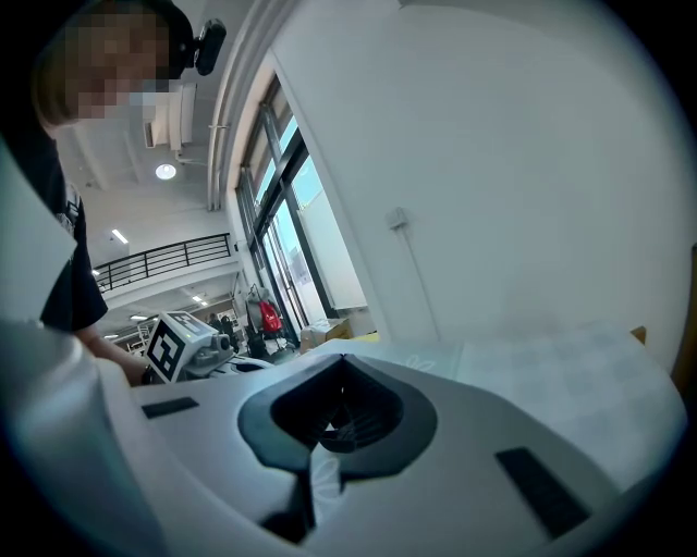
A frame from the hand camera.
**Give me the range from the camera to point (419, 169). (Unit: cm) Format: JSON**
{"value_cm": 59.9}

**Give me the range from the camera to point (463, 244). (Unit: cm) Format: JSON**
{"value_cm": 56.3}

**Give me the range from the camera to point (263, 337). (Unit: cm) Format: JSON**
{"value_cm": 283.3}

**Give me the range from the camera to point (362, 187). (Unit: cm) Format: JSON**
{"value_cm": 83.1}

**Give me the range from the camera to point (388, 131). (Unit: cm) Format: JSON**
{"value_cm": 63.1}

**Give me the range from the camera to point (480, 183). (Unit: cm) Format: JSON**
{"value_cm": 45.3}

